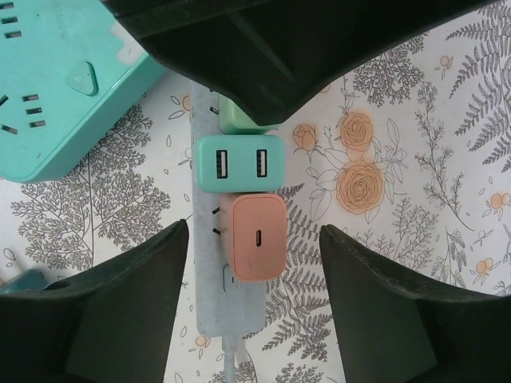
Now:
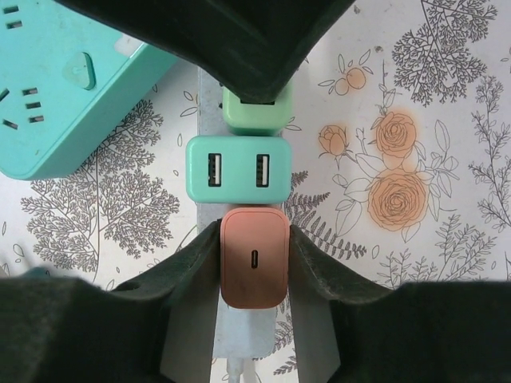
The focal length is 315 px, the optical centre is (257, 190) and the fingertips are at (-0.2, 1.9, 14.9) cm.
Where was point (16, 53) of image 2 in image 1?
[15, 61]
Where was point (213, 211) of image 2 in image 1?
[209, 203]
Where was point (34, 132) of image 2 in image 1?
[35, 137]
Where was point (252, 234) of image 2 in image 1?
[256, 217]
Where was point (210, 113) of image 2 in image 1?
[202, 116]
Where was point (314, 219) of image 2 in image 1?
[292, 207]
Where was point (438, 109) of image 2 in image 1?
[389, 109]
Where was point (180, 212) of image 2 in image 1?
[171, 208]
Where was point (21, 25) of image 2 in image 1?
[21, 35]
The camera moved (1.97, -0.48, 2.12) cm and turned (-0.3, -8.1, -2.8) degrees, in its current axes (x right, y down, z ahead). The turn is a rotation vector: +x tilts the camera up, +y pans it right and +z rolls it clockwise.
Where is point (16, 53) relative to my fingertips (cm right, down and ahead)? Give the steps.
Match in image 1: (15, 61)
Lens distortion: small
Without the rotation = (15, 61) rotated by (0.3, 8.1, 2.8) degrees = (85, 61)
Shift in x = 85 - 16 = 69 px
Pixels from centre = 85 - 257 = -172 px
Depth = (focal length * move right - pixels from centre * move ahead) / shift = (315 * 1.97 - (-172) * 2.12) / 69 = (620.55 - (-364.64)) / 69 = 985.19 / 69 = 14.3 cm
Right of the camera ~ -11.1 cm
Down from the camera ~ -6.3 cm
From the fingertips = (right, down, depth) - fingertips = (-11.1, -6.3, 14.3) - (-0.2, 1.9, 14.9) = (-10.9, -8.2, -0.6) cm
Between the fingers? no
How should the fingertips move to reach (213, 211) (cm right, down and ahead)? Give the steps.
Match in image 1: (209, 203)
Lens distortion: small
Without the rotation = (209, 203) rotated by (0.3, 8.1, 2.8) degrees = (253, 200)
Shift in x = 253 - 213 = 40 px
Pixels from centre = 253 - 257 = -4 px
Depth = (focal length * move right - pixels from centre * move ahead) / shift = (315 * 1.97 - (-4) * 2.12) / 40 = (620.55 - (-8.48)) / 40 = 629.03 / 40 = 15.7 cm
Right of the camera = (x - centre x) * depth / focal length = (213 - 257) * 15.7 / 315 = -2.2 cm
Down from the camera = (y - centre y) * depth / focal length = (211 - 190) * 15.7 / 315 = 1.0 cm
From the fingertips = (right, down, depth) - fingertips = (-2.2, 1.0, 15.7) - (-0.2, 1.9, 14.9) = (-2.0, -0.9, 0.8) cm
Between the fingers? maybe
